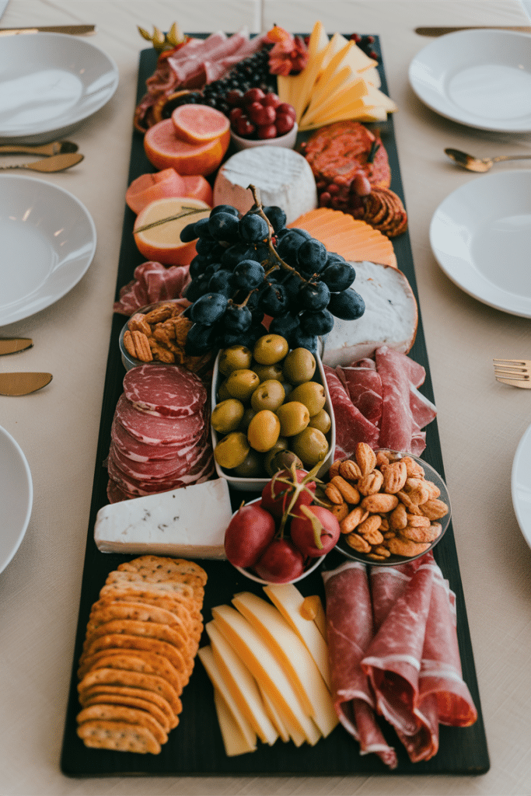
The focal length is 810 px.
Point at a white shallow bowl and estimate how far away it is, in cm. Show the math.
Position in the image: (263, 482)
Edges: (214, 461), (331, 403)
Span in pixels = √((331 - 214)² + (461 - 403)²) = 131 px
Physical span ≈ 10.1 cm
Depth = focal length · physical span / span in pixels = 810 · 10.1 / 131 = 62.5 cm
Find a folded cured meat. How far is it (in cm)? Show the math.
Position in the image: (351, 655)
Edges: (341, 564), (367, 754)
Span in pixels = √((367 - 341)² + (754 - 564)²) = 192 px
Physical span ≈ 13.3 cm
Depth = focal length · physical span / span in pixels = 810 · 13.3 / 192 = 56.1 cm
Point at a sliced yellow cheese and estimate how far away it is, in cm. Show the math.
Position in the image: (290, 658)
Edges: (246, 591), (334, 725)
Span in pixels = √((334 - 246)² + (725 - 591)²) = 160 px
Physical span ≈ 11.1 cm
Depth = focal length · physical span / span in pixels = 810 · 11.1 / 160 = 56.2 cm
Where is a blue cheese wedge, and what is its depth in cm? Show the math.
Position in the image: (169, 523)
Edges: (94, 532), (231, 513)
Span in pixels = √((231 - 94)² + (532 - 513)²) = 138 px
Physical span ≈ 10.6 cm
Depth = focal length · physical span / span in pixels = 810 · 10.6 / 138 = 62.2 cm
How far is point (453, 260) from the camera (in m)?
0.81
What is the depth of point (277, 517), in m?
0.57
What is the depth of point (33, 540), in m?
0.66
